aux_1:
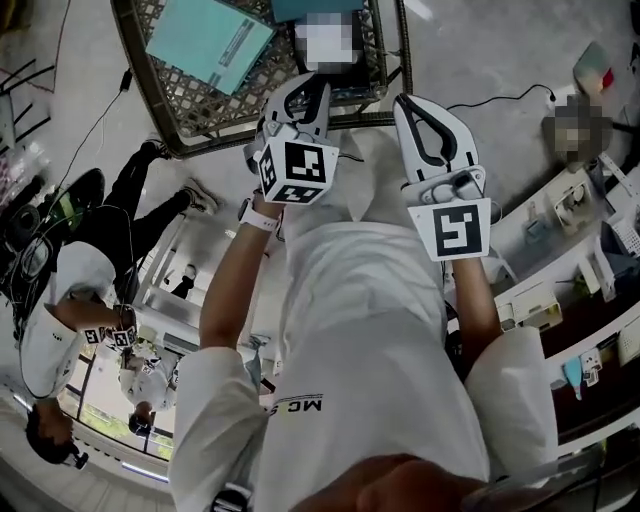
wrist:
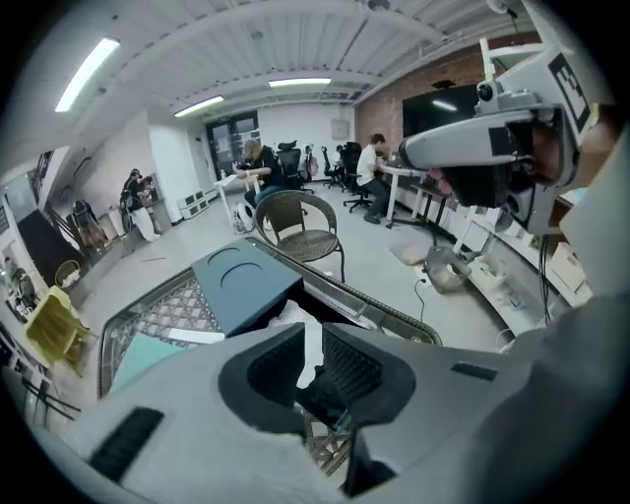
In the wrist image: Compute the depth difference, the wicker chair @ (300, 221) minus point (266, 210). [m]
Depth difference is 0.201 meters.

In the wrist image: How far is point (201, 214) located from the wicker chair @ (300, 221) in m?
About 3.465 meters apart.

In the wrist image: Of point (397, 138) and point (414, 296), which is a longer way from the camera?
It would be point (397, 138).

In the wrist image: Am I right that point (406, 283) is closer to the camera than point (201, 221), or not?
yes

